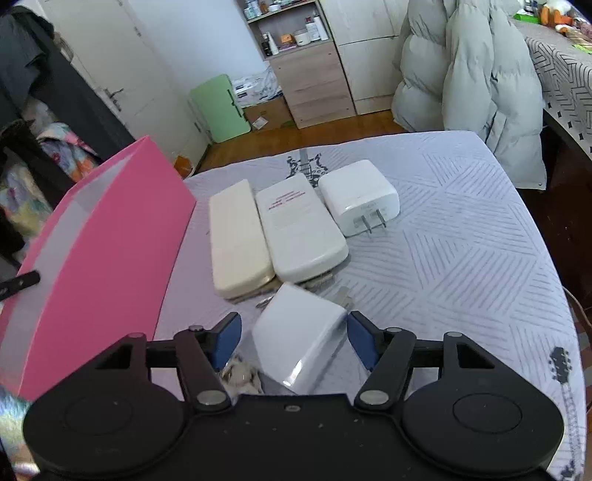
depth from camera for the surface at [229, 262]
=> Estimated at 8.5 inches.
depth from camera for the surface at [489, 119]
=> Estimated at 19.1 inches.
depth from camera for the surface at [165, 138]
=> Estimated at 68.8 inches.
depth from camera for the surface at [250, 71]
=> Estimated at 69.9 inches.
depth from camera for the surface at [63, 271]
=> Estimated at 5.9 inches.
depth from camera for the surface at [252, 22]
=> Estimated at 51.4 inches.
